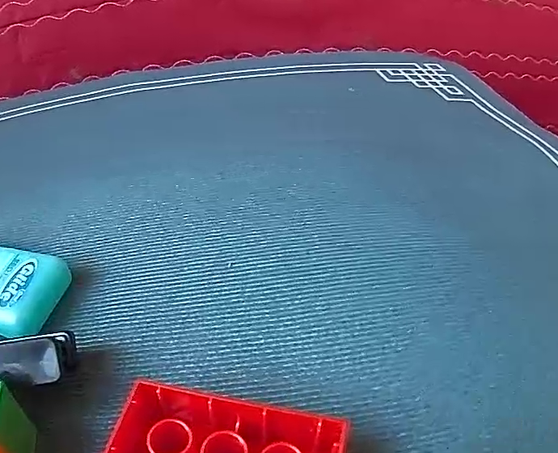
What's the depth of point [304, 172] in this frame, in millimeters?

275

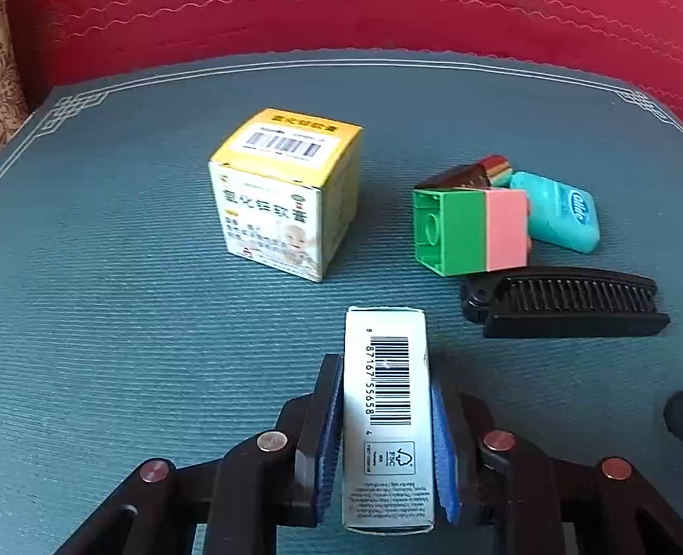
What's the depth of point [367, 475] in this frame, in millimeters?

90

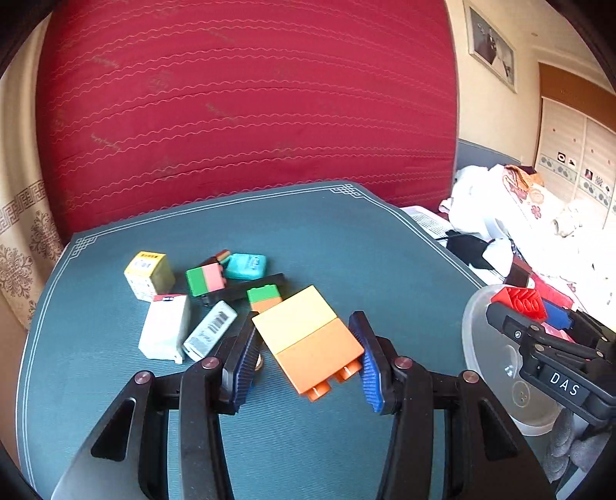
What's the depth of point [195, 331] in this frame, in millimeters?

206

